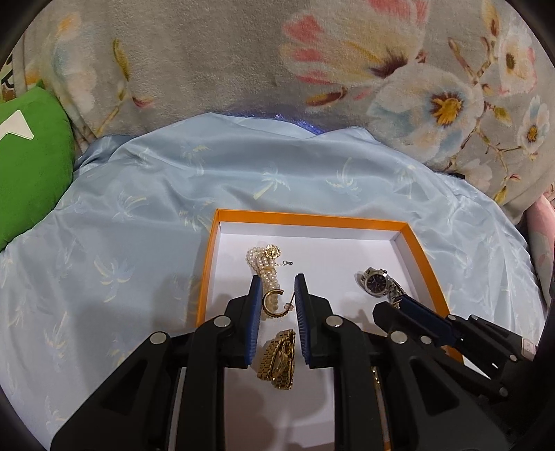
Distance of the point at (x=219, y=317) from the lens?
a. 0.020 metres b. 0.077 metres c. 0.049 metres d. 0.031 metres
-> b. 0.077 metres
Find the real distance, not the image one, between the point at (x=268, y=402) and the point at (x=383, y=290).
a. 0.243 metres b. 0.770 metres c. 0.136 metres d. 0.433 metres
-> c. 0.136 metres
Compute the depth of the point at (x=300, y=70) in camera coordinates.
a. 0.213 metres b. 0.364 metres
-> a. 0.213 metres
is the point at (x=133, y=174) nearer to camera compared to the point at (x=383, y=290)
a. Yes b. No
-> b. No
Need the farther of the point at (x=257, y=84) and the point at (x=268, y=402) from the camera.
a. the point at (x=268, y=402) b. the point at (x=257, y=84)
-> b. the point at (x=257, y=84)
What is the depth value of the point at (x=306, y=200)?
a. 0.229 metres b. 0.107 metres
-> a. 0.229 metres
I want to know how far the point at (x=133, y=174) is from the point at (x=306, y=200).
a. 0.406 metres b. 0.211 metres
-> b. 0.211 metres
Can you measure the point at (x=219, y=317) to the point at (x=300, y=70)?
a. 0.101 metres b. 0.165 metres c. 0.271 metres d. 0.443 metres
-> c. 0.271 metres
